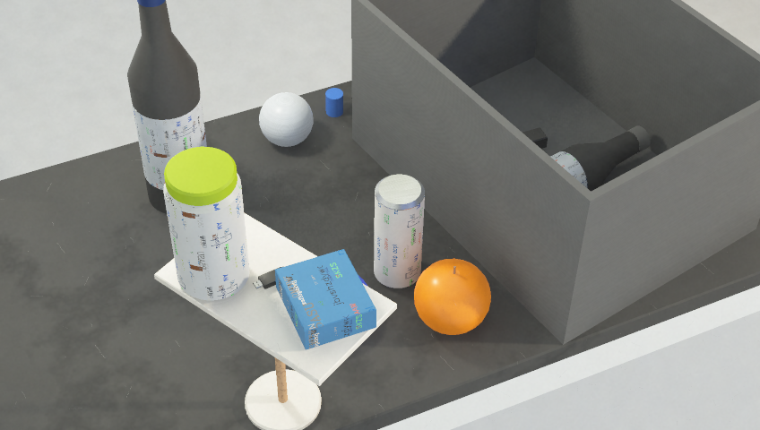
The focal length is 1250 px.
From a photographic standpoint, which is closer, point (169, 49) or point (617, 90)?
point (169, 49)

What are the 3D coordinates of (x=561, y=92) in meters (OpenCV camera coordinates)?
(0.237, -0.160, 1.627)

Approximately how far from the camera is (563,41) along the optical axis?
160.9 centimetres

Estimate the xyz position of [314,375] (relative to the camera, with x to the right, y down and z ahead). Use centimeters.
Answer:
(-5.7, 14.0, 108.5)

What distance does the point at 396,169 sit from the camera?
1.500 meters

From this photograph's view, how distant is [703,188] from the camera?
51.71 inches

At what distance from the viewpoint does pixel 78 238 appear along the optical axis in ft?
4.732

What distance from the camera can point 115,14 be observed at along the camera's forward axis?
10.456 feet

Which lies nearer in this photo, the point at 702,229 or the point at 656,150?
the point at 702,229

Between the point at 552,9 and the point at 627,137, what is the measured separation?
21.1cm

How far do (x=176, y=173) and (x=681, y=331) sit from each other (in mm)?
439

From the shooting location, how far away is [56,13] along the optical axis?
3187 mm

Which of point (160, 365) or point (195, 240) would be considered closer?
point (195, 240)

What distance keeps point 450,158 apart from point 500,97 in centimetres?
27.1

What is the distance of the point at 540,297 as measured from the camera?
133.9 cm

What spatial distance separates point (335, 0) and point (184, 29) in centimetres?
40.0

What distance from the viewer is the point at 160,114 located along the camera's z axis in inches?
53.40
